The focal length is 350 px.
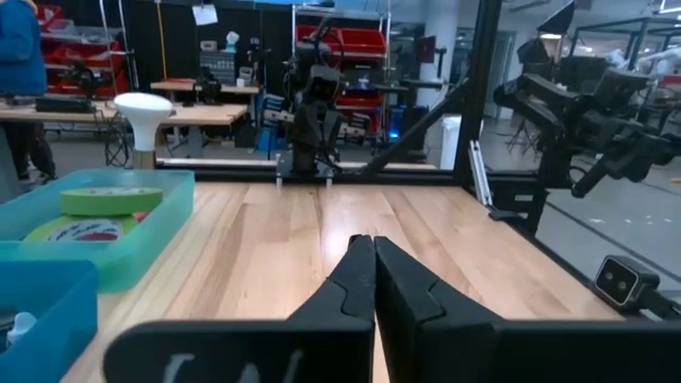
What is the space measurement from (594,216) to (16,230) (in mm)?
3233

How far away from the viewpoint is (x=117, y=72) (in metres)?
3.549

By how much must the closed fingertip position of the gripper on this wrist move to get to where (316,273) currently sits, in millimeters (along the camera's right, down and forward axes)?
(-44, 79, 321)

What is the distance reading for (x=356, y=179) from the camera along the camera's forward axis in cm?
76.8

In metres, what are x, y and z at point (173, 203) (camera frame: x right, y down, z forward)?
(-0.243, 0.012, 0.493)

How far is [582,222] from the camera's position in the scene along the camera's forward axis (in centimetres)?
245.0

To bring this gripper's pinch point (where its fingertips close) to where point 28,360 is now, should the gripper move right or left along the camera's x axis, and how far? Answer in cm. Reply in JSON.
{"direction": "left", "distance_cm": 22.4}

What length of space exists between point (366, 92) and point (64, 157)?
284.0 centimetres

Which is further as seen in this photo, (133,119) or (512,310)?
(133,119)

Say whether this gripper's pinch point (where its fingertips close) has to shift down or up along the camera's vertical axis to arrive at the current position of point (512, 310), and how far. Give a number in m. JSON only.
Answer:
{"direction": "down", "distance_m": 0.110}

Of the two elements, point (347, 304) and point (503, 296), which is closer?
point (347, 304)

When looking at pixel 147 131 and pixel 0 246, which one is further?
pixel 147 131

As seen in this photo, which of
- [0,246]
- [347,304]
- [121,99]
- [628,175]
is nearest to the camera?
[347,304]

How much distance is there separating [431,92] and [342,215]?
3.291 metres

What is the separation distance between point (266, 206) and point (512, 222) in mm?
441

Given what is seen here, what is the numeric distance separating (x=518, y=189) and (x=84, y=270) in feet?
2.688

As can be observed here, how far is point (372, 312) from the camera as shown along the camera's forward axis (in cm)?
6.3

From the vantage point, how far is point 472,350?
0.138 ft

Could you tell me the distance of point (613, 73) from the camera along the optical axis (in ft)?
2.197

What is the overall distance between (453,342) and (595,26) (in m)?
4.933

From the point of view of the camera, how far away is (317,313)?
0.201ft

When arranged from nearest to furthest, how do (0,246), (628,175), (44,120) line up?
(0,246) → (628,175) → (44,120)

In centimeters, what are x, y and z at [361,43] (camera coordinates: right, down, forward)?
(18.6, -160.0, 360.4)

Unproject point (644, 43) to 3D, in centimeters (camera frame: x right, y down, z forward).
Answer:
(322.8, -163.7, 366.1)

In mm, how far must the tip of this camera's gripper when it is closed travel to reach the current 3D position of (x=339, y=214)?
499

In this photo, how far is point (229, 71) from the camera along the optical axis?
3.576 meters

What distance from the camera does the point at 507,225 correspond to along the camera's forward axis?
0.608m
